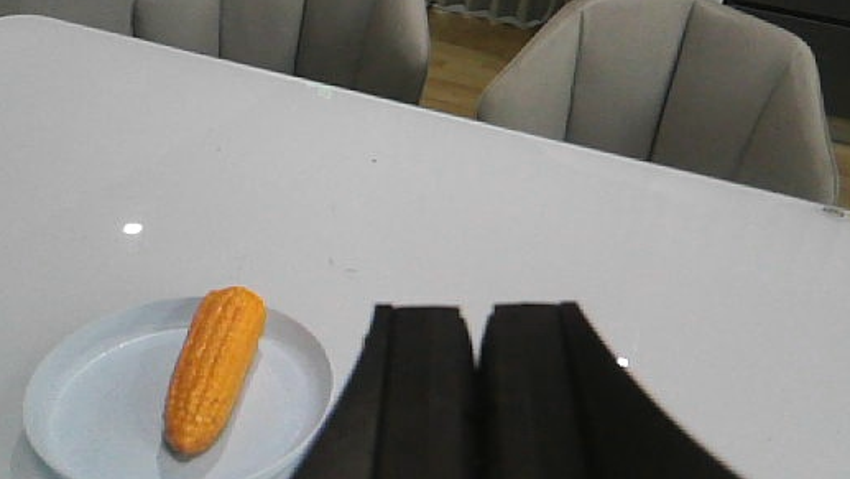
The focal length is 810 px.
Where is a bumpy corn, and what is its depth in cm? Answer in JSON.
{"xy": [217, 353], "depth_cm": 51.6}
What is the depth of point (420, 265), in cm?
71.6
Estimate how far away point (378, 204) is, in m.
0.806
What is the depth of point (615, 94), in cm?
115.7
